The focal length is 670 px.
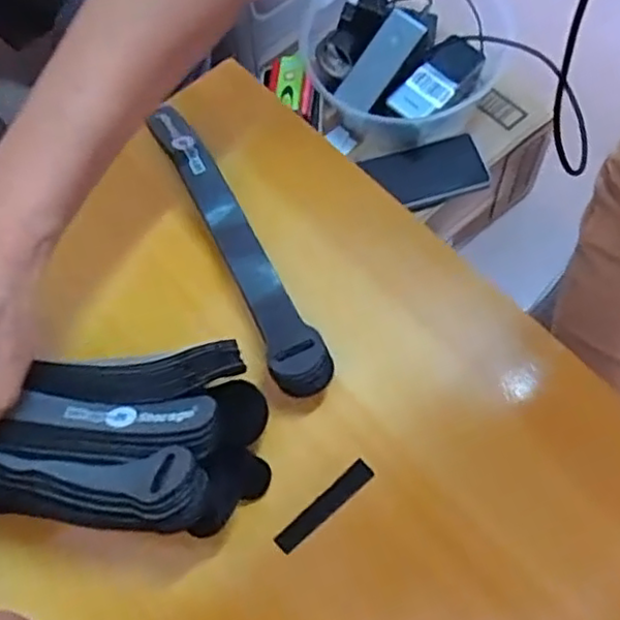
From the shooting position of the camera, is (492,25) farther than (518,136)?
No

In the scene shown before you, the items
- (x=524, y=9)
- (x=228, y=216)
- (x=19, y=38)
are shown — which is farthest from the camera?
(x=19, y=38)

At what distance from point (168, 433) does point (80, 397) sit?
0.152 feet

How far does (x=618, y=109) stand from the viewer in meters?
0.92

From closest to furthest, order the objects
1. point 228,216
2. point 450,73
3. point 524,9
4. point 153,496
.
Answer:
point 153,496 → point 228,216 → point 524,9 → point 450,73

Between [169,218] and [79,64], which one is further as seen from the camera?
[169,218]

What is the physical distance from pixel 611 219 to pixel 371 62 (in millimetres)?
365

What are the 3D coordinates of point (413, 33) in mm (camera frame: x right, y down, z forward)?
(116, -310, 729)

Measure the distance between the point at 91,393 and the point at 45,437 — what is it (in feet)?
0.09

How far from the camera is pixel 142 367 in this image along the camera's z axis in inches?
12.02

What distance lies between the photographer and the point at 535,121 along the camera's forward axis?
77.3 centimetres

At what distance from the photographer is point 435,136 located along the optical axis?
0.78 metres

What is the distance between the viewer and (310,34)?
77.4 centimetres

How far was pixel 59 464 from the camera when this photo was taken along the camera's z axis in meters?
0.29

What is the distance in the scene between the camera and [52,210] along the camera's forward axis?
11.15 inches

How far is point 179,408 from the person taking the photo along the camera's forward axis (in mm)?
297

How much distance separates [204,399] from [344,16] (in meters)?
0.62

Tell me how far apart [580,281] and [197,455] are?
1.071 ft

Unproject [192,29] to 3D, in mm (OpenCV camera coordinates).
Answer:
(-55, -132, 308)

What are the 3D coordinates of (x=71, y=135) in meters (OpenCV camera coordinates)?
(-0.102, -0.075, 0.285)

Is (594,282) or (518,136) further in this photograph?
(518,136)

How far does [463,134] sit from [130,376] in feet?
1.93

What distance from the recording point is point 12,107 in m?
1.14
